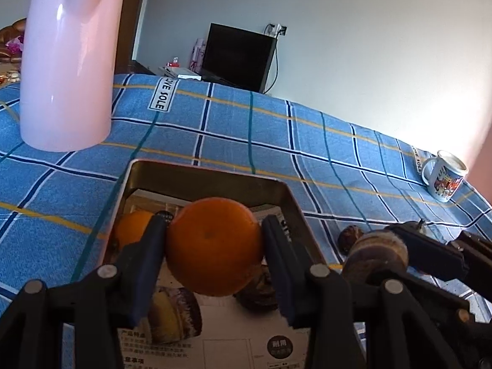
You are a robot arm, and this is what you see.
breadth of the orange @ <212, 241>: 1.6 in
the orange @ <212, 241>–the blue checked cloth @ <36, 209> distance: 7.0 in
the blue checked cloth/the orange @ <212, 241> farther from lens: the blue checked cloth
